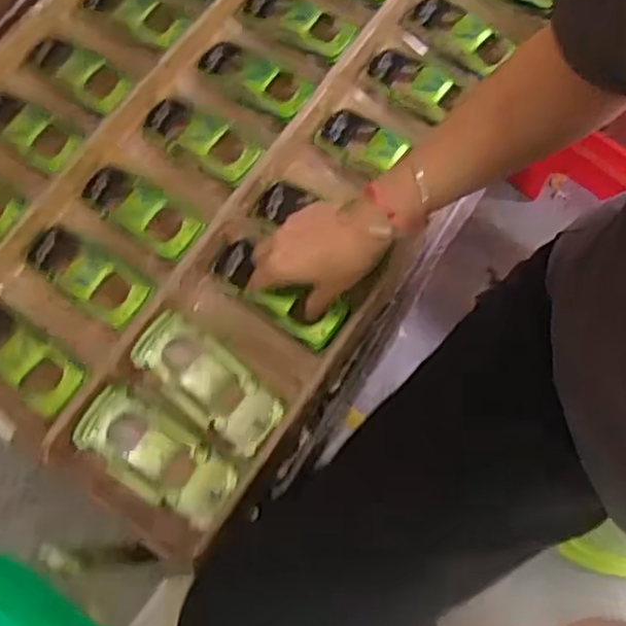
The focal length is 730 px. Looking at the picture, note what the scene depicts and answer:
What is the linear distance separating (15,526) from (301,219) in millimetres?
641

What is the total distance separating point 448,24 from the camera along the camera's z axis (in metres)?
0.677

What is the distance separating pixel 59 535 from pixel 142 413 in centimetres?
45.0

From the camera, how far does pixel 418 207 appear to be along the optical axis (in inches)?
20.16

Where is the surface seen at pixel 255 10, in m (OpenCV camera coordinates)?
(-0.059, -0.317, 0.738)

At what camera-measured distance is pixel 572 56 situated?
0.323 meters

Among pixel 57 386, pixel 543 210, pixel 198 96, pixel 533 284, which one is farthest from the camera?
pixel 543 210

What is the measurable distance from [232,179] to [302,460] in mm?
256

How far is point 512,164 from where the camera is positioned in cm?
48.3

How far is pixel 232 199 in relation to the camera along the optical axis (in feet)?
2.155

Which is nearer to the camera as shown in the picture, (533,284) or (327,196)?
(533,284)

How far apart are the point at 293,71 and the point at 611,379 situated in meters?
0.443

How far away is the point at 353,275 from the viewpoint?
0.552 meters

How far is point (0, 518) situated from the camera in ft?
3.200

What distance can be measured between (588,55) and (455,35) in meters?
0.381

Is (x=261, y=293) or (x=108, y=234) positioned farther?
(x=108, y=234)

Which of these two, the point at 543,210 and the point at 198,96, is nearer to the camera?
the point at 198,96

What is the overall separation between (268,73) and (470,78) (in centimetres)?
19.6

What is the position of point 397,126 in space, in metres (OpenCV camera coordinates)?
(0.081, -0.179, 0.670)

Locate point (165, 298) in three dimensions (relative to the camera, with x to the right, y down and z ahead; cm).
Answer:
(-12.2, -1.6, 63.1)

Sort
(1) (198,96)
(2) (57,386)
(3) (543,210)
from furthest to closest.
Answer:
1. (3) (543,210)
2. (1) (198,96)
3. (2) (57,386)

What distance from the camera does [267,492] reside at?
0.633m

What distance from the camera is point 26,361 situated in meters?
0.636
